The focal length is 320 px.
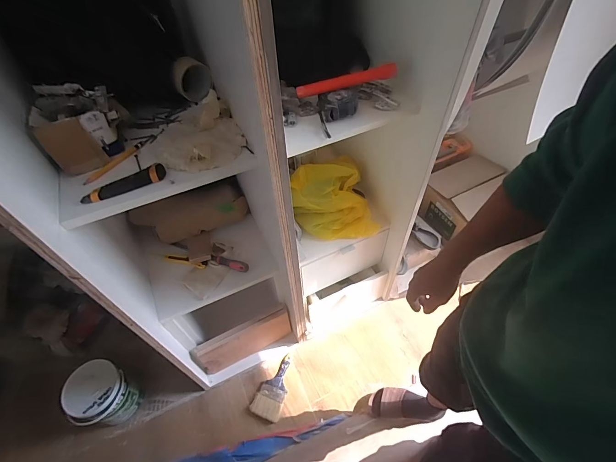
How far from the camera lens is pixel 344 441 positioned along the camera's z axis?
1063mm

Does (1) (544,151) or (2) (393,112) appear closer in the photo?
(1) (544,151)

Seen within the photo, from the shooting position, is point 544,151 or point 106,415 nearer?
point 544,151

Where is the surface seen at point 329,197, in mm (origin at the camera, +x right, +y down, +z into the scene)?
(66, -105, 1012)

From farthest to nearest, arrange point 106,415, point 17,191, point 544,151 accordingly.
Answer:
point 106,415
point 17,191
point 544,151

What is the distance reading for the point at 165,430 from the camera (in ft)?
3.678

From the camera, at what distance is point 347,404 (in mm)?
1164

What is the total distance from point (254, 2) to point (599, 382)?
0.510m

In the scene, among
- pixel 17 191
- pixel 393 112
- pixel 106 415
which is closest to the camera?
pixel 393 112

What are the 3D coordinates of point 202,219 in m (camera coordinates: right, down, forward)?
(-0.336, -0.036, 1.033)

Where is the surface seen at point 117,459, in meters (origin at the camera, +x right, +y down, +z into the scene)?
(-0.629, 0.752, 1.071)

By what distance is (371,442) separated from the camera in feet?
3.438

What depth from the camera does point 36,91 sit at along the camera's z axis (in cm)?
62.1

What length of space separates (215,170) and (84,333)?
106.4 centimetres

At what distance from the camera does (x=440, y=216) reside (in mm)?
1454

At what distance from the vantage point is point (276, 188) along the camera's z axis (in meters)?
0.634

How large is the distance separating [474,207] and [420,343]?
57.9cm

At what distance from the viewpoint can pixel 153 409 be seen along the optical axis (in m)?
1.151

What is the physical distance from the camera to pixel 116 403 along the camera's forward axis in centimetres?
103.5

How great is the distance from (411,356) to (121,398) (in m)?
1.027

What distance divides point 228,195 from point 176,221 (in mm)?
179

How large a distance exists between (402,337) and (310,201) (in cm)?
70.5

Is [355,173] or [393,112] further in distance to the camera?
[355,173]
